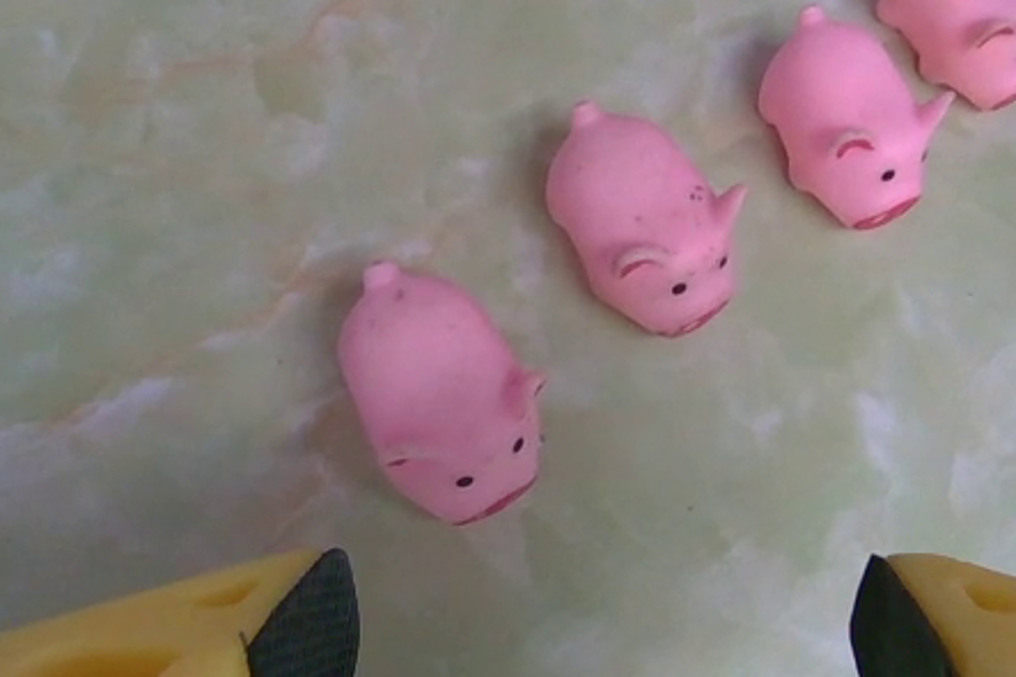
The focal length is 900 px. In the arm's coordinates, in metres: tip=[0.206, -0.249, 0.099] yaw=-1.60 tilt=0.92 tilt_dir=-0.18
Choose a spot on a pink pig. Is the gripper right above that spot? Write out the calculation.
Pink pig: at (443, 391)
Spot straight below the gripper: (524, 579)
Offset right in the image ≈ -0.018 m
Offset up in the image ≈ 0.029 m
Image right, in the arm's axes = (cos(yaw), sin(yaw)) = (cos(-1.60), sin(-1.60)) = (-0.029, -1.000)
Image up, in the arm's axes = (-sin(yaw), cos(yaw)) = (1.000, -0.029)
Move = offset right · image right + offset up · image up = -0.018 · (-0.029, -1.000) + 0.029 · (1.000, -0.029) = (0.030, 0.017) m
New position = tip + move = (0.206, -0.249) + (0.030, 0.017) = (0.236, -0.232) m
Length of the move = √(0.030² + 0.017²) = 0.034 m
Lined up (within 0.02 m)? 0.034 ≥ 0.02, so no
